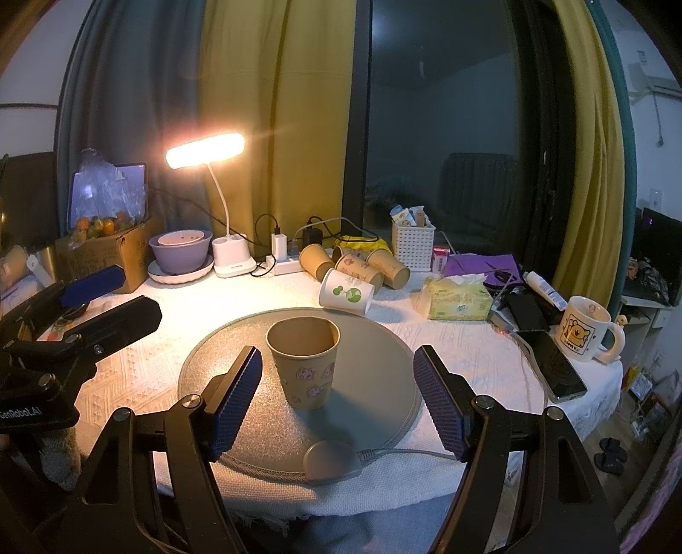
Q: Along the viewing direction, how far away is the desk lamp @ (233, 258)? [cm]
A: 60.9 cm
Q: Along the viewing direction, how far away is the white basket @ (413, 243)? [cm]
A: 61.8 cm
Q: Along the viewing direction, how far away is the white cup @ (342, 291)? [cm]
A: 43.7 cm
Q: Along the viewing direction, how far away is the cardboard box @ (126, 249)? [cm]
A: 42.3 cm
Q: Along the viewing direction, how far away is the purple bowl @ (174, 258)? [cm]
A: 50.1 cm
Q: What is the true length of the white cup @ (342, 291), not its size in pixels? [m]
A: 0.086 m
